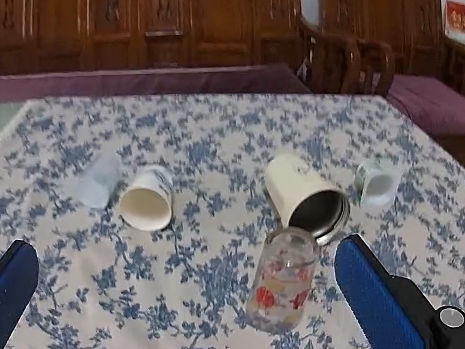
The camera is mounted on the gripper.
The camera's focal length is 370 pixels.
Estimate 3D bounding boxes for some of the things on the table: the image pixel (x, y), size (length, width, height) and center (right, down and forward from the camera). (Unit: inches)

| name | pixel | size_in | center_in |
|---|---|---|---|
| clear glass jar | [283, 285] | [2.3, 2.1, 4.1] | [1.9, 4.6, 14.3] |

